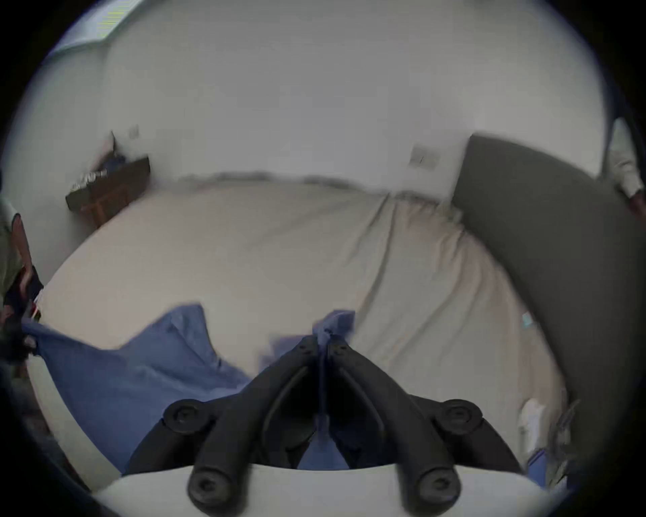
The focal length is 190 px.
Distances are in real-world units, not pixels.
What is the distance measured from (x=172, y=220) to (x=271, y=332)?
69.0cm

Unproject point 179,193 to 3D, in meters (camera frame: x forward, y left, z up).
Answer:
(0.902, 0.864, 0.396)

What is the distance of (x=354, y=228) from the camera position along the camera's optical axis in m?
0.668

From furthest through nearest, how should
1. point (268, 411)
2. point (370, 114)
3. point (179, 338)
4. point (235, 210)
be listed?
point (370, 114) → point (235, 210) → point (179, 338) → point (268, 411)

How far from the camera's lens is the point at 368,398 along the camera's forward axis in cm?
5.6

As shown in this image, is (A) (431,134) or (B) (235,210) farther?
(A) (431,134)

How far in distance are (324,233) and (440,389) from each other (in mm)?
533

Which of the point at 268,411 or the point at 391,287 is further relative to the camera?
the point at 391,287

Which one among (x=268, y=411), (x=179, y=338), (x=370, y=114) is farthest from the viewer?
(x=370, y=114)

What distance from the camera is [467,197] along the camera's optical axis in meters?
0.832

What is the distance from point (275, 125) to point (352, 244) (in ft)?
2.786

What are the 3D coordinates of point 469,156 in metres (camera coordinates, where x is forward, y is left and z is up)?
(0.776, -0.837, 0.583)

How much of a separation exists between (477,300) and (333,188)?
0.861 meters

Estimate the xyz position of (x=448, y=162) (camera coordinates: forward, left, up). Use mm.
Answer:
(881, -743, 569)

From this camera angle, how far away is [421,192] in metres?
1.026

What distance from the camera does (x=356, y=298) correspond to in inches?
16.43

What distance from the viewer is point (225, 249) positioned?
0.516 metres

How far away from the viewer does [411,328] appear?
358 millimetres

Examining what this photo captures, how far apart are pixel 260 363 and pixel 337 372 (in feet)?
0.876

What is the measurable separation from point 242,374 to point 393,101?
122.8cm

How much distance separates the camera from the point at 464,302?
416 millimetres

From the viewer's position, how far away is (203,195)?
864mm

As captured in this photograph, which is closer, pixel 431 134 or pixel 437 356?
pixel 437 356
